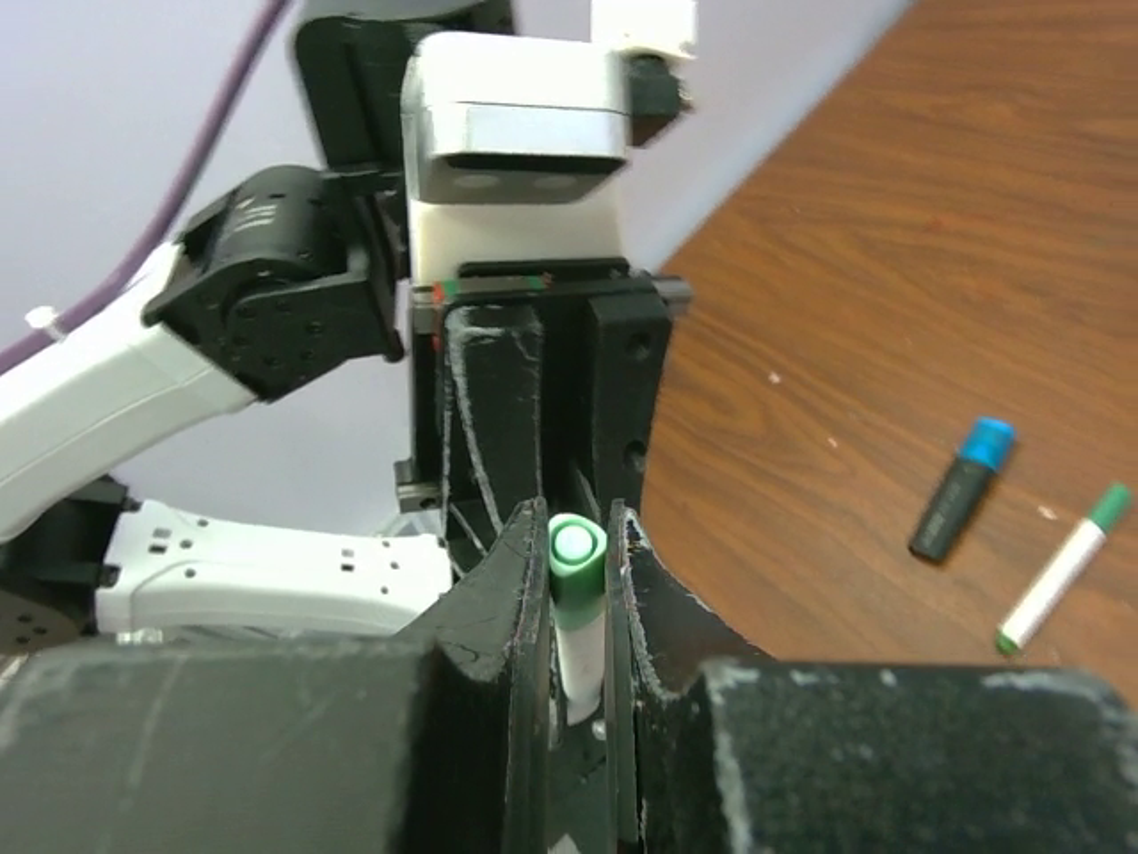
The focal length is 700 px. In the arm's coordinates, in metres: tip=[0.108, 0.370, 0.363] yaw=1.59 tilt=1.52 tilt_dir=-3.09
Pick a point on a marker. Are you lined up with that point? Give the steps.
Marker: pixel (961, 490)
Where the gripper would land if it went straight down: (897, 783)
Offset right in the picture ≈ 0.081 m
Offset up in the picture ≈ 0.158 m
Picture right, in the arm's axes = (cos(yaw), sin(yaw)) = (cos(1.59), sin(1.59)) = (-0.019, 1.000)
Picture up, in the arm's axes = (-sin(yaw), cos(yaw)) = (-1.000, -0.019)
Move = offset right × picture right + offset up × picture up = 0.081 × (-0.019, 1.000) + 0.158 × (-1.000, -0.019) = (-0.160, 0.078) m
Goal = tip + move = (0.108, 0.370) + (-0.160, 0.078) = (-0.052, 0.448) m
Distance to move = √((-0.160)² + 0.078²) = 0.178 m
Lined up (within 0.02 m)? 0.178 ≥ 0.02, so no
